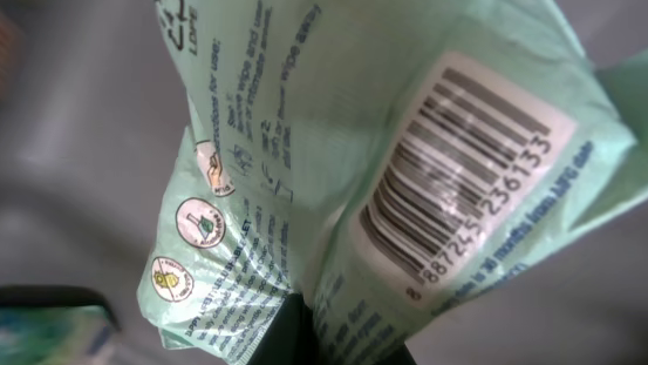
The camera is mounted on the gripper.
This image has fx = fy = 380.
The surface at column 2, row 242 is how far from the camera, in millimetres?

About 161 millimetres.

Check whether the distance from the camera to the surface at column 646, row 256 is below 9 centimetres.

no

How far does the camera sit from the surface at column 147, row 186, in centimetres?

Maybe 14.5 centimetres.

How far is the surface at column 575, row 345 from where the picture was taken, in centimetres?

Depth: 14.3 centimetres.

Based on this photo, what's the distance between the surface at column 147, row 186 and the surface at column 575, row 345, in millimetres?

~175 millimetres

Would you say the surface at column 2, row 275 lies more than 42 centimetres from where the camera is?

no

